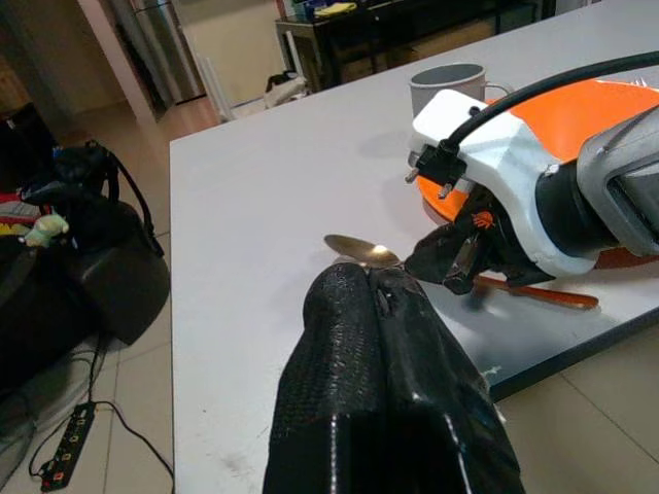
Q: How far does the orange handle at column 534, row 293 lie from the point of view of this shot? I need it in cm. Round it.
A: 27 centimeters
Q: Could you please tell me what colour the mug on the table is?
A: The mug is grey.
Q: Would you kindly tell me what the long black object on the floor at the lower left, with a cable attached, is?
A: It appears to be a power strip.
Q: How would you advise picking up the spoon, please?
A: Grip it gently by the handle.
